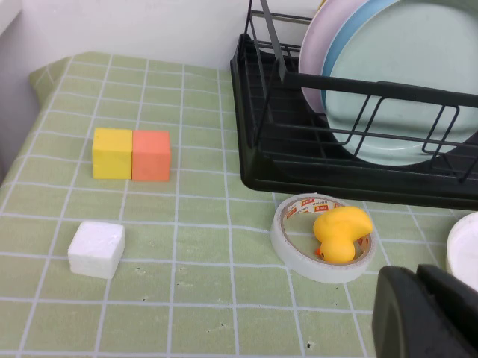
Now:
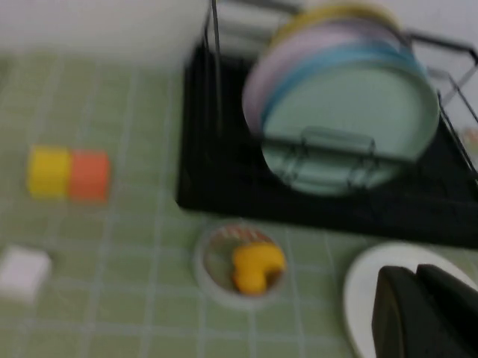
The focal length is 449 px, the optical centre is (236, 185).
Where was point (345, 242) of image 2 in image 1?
[431, 213]
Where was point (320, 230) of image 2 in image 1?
[402, 203]
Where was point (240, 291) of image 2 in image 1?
[330, 261]
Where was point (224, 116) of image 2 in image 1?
[279, 100]
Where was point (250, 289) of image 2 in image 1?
[341, 258]
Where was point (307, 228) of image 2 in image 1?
[387, 201]
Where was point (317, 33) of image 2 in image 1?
out of view
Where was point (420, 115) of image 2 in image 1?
out of view
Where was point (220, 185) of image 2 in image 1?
[290, 158]
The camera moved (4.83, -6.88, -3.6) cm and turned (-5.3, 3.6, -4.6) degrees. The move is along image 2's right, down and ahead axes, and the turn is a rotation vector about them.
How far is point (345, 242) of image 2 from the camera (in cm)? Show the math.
Same point in image 1: (431, 213)
Lens distortion: small
Corrected for the turn = (431, 213) rotated by (5.3, -3.6, 4.6) degrees = (397, 185)
Disparity in y = 185 - 242 = -57 px
Pixels from centre = 185 - 185 = 0 px
Depth = (focal length * move down - pixels from centre * move ahead) / disparity = (449 * (-6.88) - 0 * (-3.6)) / (-57) = (-3089.12 - 0) / (-57) = -3089.12 / (-57) = 54.2 cm
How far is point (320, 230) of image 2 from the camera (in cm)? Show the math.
Same point in image 1: (402, 203)
Lens distortion: small
Corrected for the turn = (402, 203) rotated by (5.3, -3.6, 4.6) degrees = (370, 173)
Disparity in y = 173 - 230 = -57 px
Pixels from centre = 173 - 185 = -12 px
Depth = (focal length * move down - pixels from centre * move ahead) / disparity = (449 * (-6.88) - (-12) * (-3.6)) / (-57) = (-3089.12 - 43.2) / (-57) = -3132.32 / (-57) = 55.0 cm
